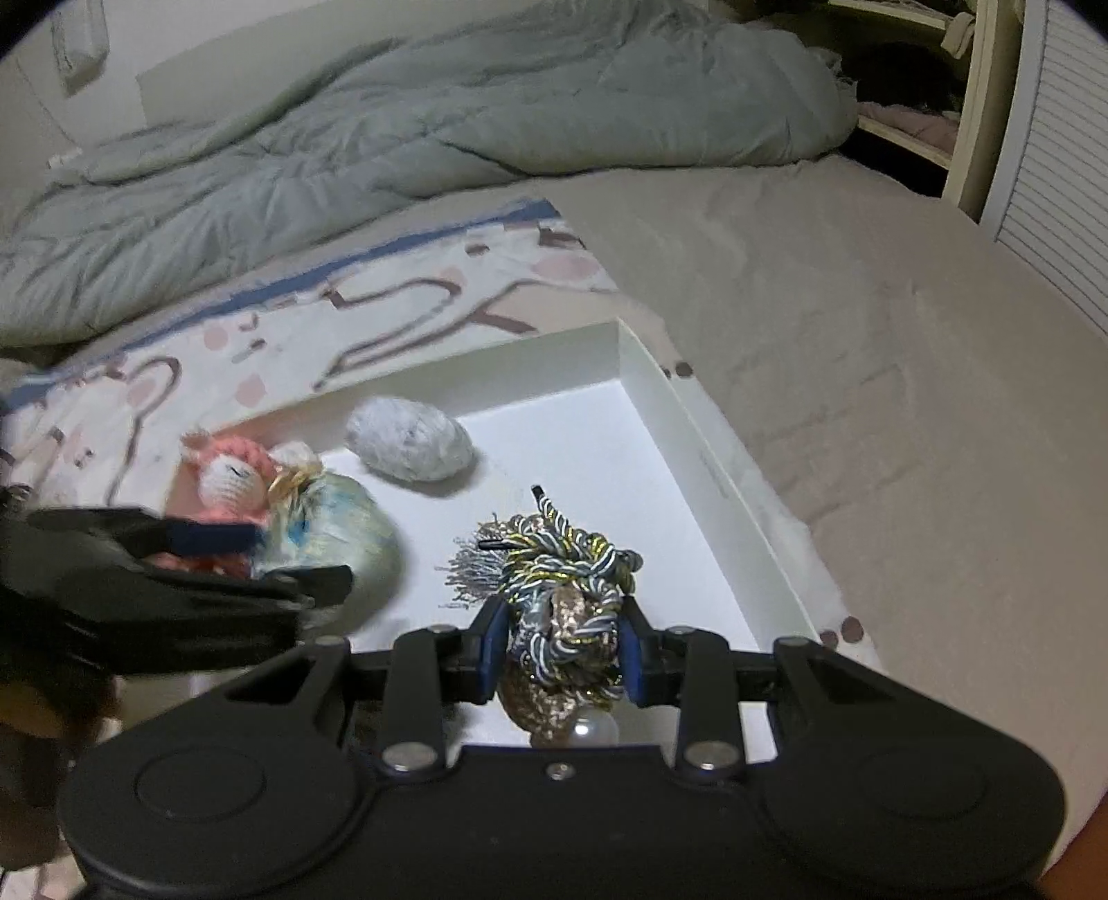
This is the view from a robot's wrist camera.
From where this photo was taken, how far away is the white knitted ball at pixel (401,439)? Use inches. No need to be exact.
11 in
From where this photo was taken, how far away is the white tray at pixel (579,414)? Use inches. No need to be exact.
13 in
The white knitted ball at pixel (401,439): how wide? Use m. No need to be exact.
0.05 m
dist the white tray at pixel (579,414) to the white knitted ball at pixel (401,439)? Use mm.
118 mm
